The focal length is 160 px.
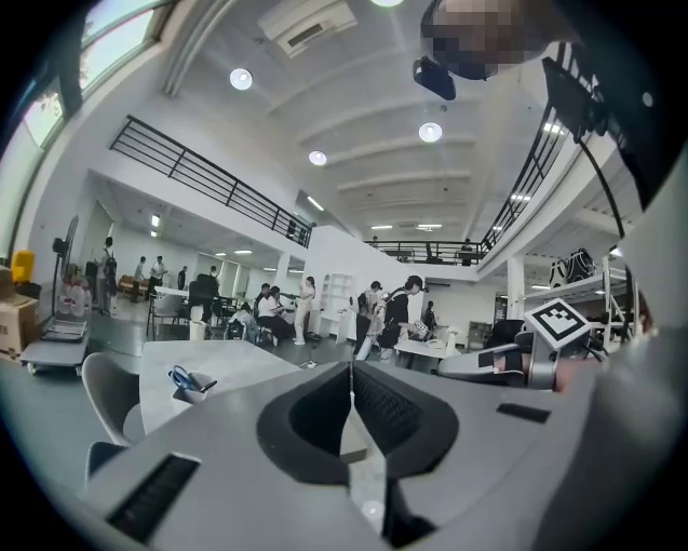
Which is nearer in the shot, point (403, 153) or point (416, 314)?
point (416, 314)

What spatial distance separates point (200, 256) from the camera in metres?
5.58

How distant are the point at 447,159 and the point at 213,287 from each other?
692.6 cm

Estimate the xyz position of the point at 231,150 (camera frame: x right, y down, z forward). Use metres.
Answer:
(-2.822, -3.127, 3.034)

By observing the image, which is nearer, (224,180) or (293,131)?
(224,180)

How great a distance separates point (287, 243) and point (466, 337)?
6.42 m

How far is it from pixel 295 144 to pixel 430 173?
15.451 ft

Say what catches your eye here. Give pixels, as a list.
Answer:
- cup (188, 381)

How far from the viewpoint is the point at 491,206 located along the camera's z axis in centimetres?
474.0

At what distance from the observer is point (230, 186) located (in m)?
3.29

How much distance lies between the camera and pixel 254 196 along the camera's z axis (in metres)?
3.92

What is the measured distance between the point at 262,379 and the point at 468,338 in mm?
5851

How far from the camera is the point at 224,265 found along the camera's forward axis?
21.313ft

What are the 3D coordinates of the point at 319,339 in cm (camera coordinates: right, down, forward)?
(-63.3, 163.0, 393.6)

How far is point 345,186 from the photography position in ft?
20.89

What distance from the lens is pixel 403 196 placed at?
605.2 cm

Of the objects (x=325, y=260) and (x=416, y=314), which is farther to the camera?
(x=325, y=260)

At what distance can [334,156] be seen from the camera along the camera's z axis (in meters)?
4.99
